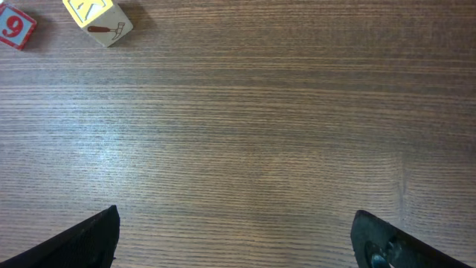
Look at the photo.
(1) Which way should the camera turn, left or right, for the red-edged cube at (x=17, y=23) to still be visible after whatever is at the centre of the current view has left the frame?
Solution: left
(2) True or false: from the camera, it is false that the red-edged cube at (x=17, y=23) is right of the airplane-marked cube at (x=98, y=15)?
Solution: true
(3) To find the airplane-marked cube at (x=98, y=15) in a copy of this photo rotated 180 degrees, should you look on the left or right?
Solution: right
